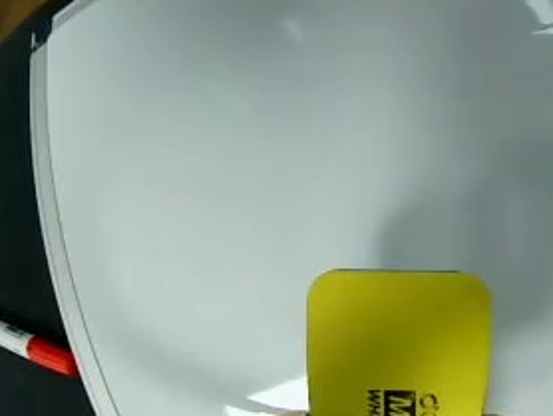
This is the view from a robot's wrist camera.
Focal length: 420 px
How much extra depth does the surface at (140, 164) have over the surface at (538, 377)? (Unit: cm)
7.0 centimeters
checking depth order, the surface at (90, 94) or the surface at (359, 229) nearer the camera?
the surface at (359, 229)
How far into the scene is the surface at (388, 355), counting from the camera? (Unit: cm)
11.0 centimeters
